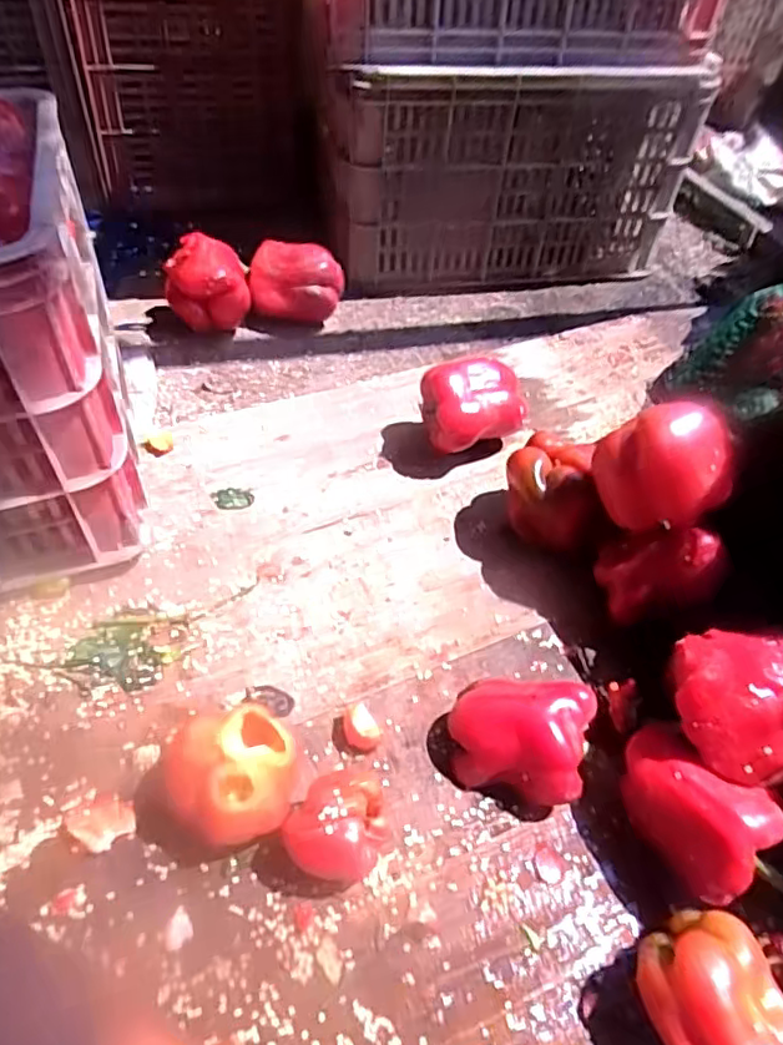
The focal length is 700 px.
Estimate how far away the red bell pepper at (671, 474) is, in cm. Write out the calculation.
Endpoints: (590, 469), (735, 468)
Physical size ≈ 12.2 cm
Size in the image = sqrt((735 - 590)^2 + (469 - 468)^2) = 145 px
Distance from the camera = focal length * physical size / size in the image = 700 * 12.2 / 145 = 58.9 cm
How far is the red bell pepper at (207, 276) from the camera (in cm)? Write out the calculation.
Endpoints: (199, 231), (199, 334)
Physical size ≈ 13.3 cm
Size in the image = 334 - 231 = 103 px
Distance from the camera = focal length * physical size / size in the image = 700 * 13.3 / 103 = 90.4 cm
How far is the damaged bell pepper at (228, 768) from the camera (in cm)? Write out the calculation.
Endpoints: (228, 709), (228, 850)
Physical size ≈ 10.1 cm
Size in the image = 850 - 709 = 141 px
Distance from the camera = focal length * physical size / size in the image = 700 * 10.1 / 141 = 50.1 cm
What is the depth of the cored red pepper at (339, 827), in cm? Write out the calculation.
Endpoints: (344, 768), (344, 887)
Physical size ≈ 8.2 cm
Size in the image = 887 - 768 = 119 px
Distance from the camera = focal length * physical size / size in the image = 700 * 8.2 / 119 = 48.2 cm
